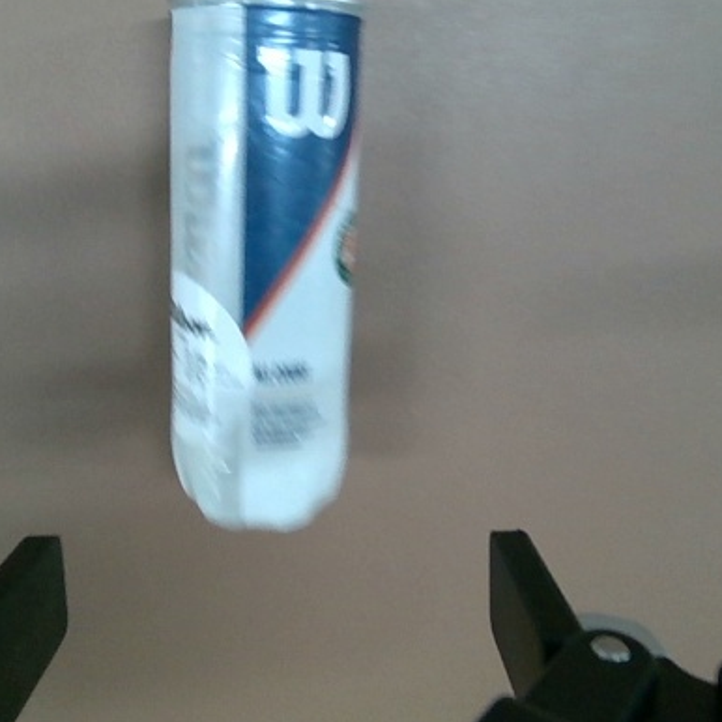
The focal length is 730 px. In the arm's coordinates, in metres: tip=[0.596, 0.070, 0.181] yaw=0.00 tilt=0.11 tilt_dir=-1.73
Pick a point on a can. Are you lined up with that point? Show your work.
Can: pixel (266, 300)
Spot straight below the gripper: (299, 373)
Gap right in the image: about -0.012 m
Gap up in the image: about 0.029 m
Image right, in the arm's axes = (cos(yaw), sin(yaw)) = (cos(0.00), sin(0.00)) = (1.000, 0.000)
Image up, in the arm's axes = (-sin(yaw), cos(yaw)) = (0.000, 1.000)
Move = gap right * image right + gap up * image up = -0.012 * (1.000, 0.000) + 0.029 * (0.000, 1.000) = (-0.012, 0.029) m
Goal = tip + move = (0.596, 0.070) + (-0.012, 0.029) = (0.584, 0.099) m
Distance to move = sqrt((-0.012)^2 + 0.029^2) = 0.031 m
Lined up (within 0.02 m)? 0.031 >= 0.02, so no
